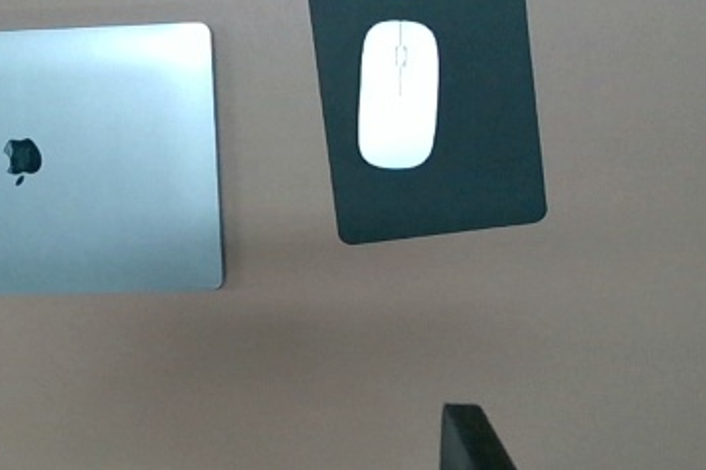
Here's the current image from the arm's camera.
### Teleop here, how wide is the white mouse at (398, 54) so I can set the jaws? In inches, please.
2.4 in

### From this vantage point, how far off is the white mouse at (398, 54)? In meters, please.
About 0.589 m.

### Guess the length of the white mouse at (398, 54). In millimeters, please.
close to 114 mm

